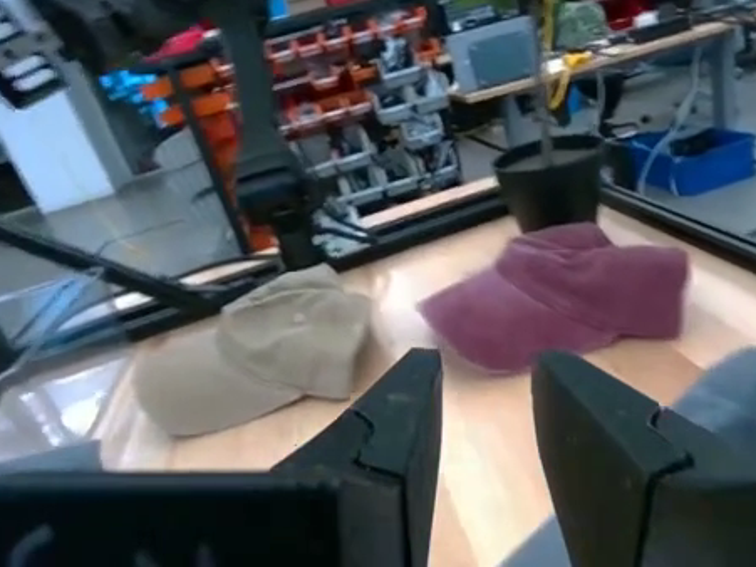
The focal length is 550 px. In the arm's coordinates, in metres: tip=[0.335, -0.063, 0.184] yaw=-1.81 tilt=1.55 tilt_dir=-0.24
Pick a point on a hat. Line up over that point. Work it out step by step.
Hat: at (574, 291)
Spot straight below the gripper: below the picture
Gap right in the picture: about 0.063 m
Gap up in the picture: about 0.275 m
Picture right, in the arm's axes = (cos(yaw), sin(yaw)) = (cos(-1.81), sin(-1.81)) = (-0.237, -0.972)
Picture up, in the arm's axes = (-sin(yaw), cos(yaw)) = (0.972, -0.237)
Move = gap right * picture right + gap up * picture up = 0.063 * (-0.237, -0.972) + 0.275 * (0.972, -0.237) = (0.252, -0.126) m
Goal = tip + move = (0.335, -0.063) + (0.252, -0.126) = (0.587, -0.189) m
Length of the move = sqrt(0.252^2 + (-0.126)^2) = 0.282 m
Lined up to begin with (within 0.02 m)? 0.282 >= 0.02, so no
